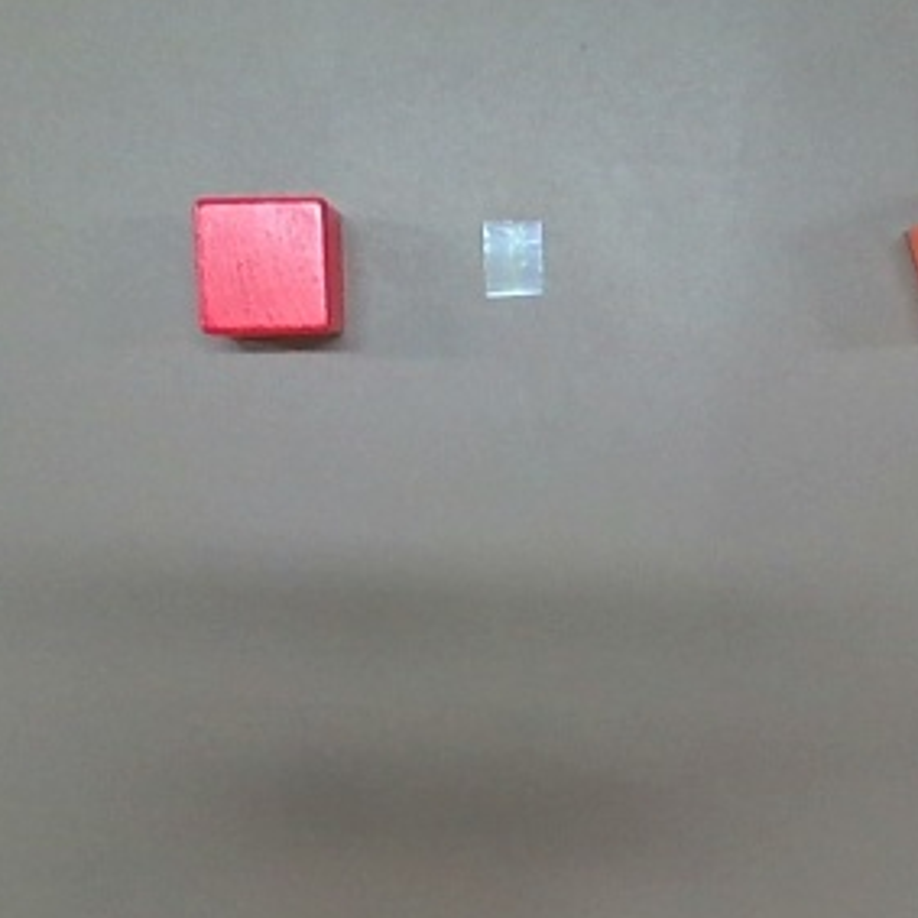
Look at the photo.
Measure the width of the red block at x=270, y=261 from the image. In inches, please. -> 2.2 inches
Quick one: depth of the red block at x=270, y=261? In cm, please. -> 47.4 centimeters
